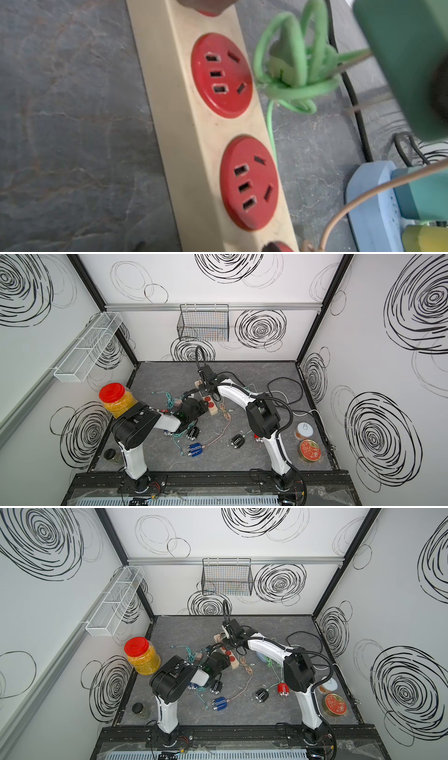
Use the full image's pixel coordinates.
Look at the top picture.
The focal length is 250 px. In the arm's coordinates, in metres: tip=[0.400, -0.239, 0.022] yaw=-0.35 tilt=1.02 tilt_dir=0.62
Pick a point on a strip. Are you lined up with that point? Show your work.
Strip: at (198, 124)
Going straight down, the gripper lands at: (206, 251)
Error right in the image ≈ -0.011 m
Error up in the image ≈ 0.043 m
Image right, in the arm's axes = (cos(yaw), sin(yaw)) = (cos(-0.35), sin(-0.35)) = (0.939, -0.343)
Image up, in the arm's axes = (-sin(yaw), cos(yaw)) = (0.343, 0.939)
Move = error right * image right + error up * image up = -0.011 * (0.939, -0.343) + 0.043 * (0.343, 0.939) = (0.004, 0.044) m
New position = tip + move = (0.400, -0.239) + (0.004, 0.044) = (0.404, -0.195) m
Distance to move = sqrt(0.004^2 + 0.044^2) = 0.044 m
Lined up (within 0.02 m)? 0.044 >= 0.02, so no
